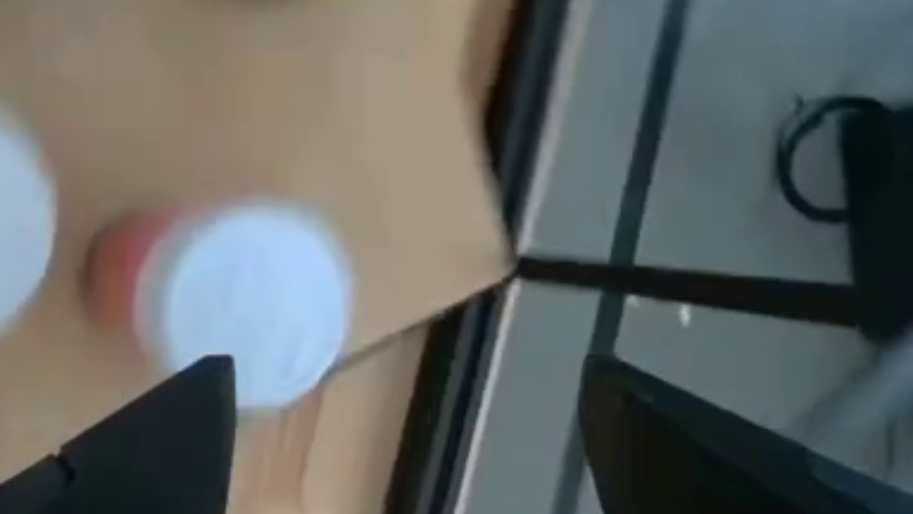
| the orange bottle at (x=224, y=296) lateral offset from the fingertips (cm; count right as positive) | -3 |
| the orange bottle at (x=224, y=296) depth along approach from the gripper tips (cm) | 4 |
